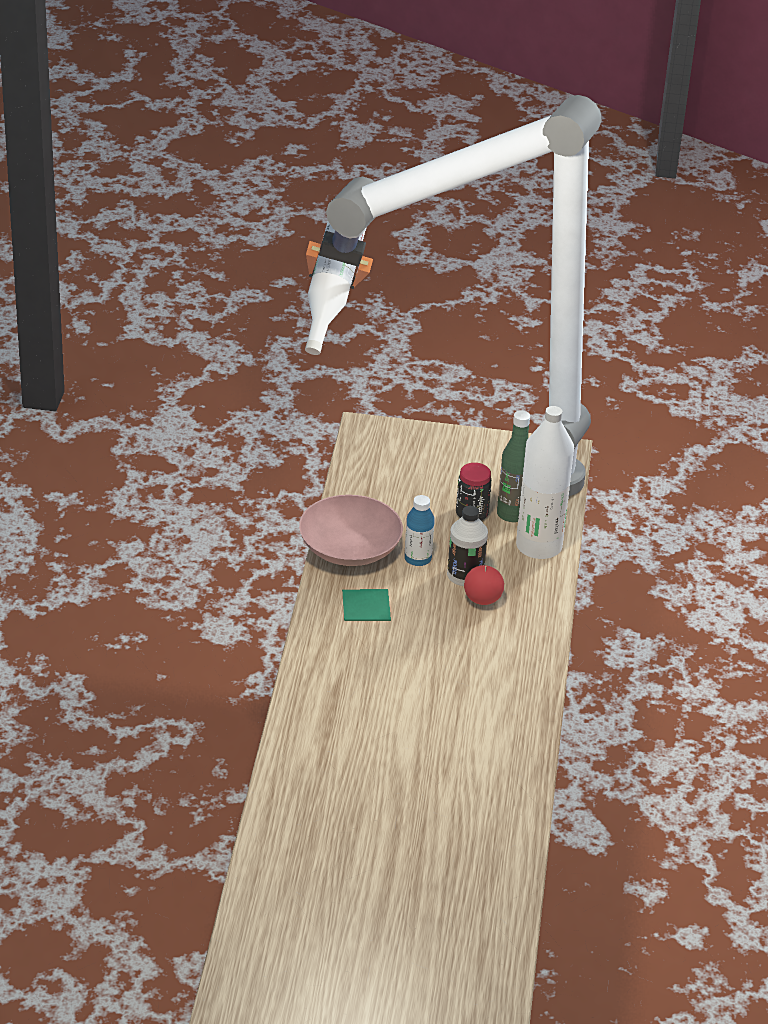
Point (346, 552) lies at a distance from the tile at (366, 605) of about 0.15 m.
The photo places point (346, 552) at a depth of 4.39 m.
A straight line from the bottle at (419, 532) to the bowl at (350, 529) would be 0.17 m long.
